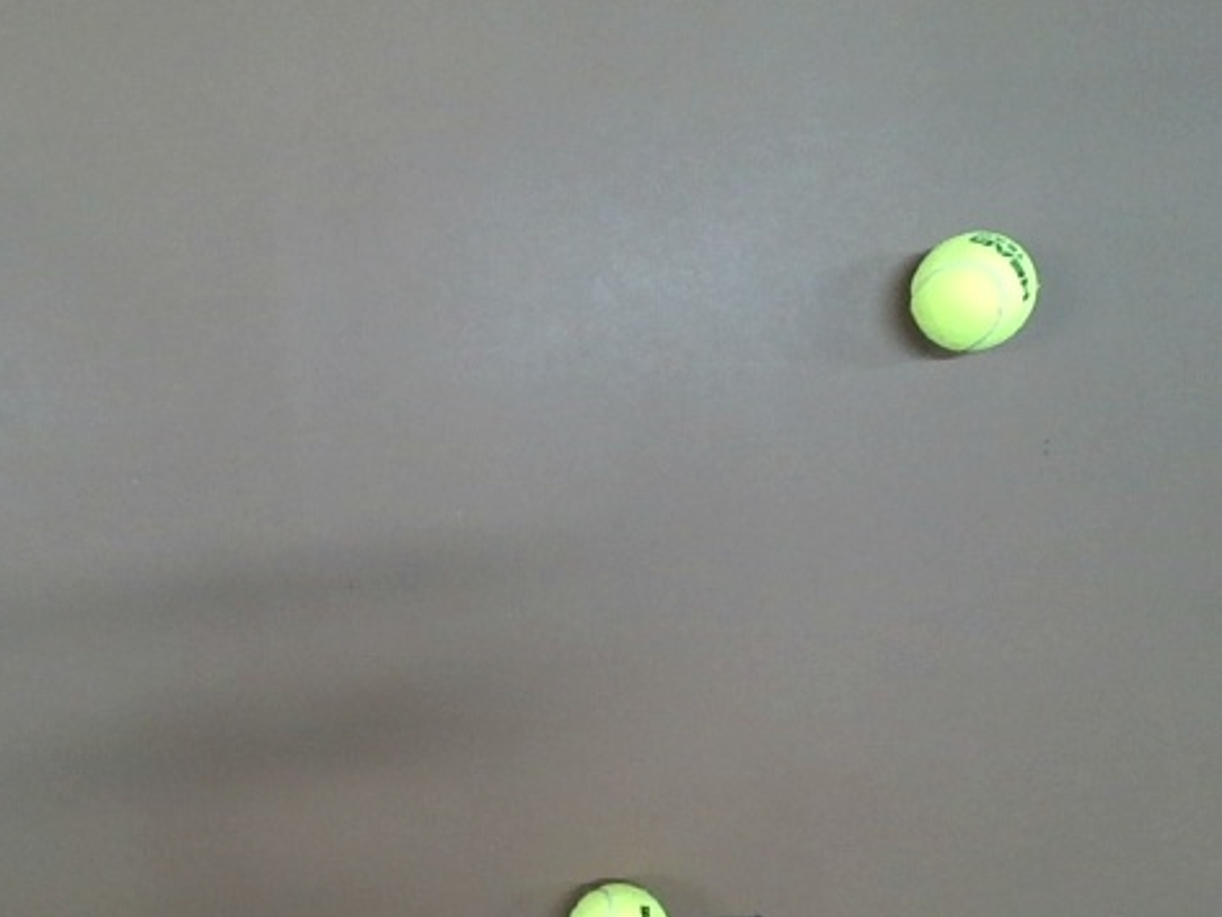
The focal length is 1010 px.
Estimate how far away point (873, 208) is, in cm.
59.9
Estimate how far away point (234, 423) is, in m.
0.63
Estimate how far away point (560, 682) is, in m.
0.66
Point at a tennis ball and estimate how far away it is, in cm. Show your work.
Pixel: (977, 283)
Opposite edges: (974, 231), (974, 350)
Size in pixels = 350 - 231 = 119 px
Real size ~ 6.6 cm
Distance from the camera = focal length * real size / size in pixels = 1010 * 6.6 / 119 = 56.0 cm
